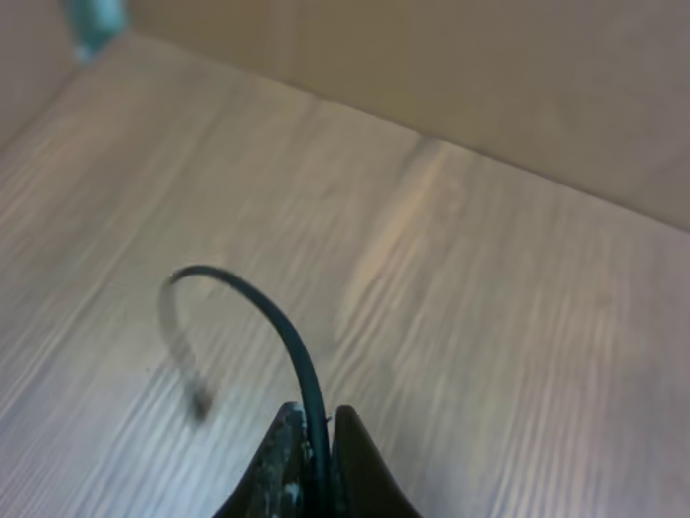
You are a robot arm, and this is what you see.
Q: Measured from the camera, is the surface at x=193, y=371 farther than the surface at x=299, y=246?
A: No.
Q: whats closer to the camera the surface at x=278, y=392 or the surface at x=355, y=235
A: The surface at x=278, y=392.
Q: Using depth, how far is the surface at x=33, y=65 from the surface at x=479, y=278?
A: 49.5 cm.
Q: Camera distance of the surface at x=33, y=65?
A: 46.1 cm.
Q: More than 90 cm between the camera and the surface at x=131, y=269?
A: No.
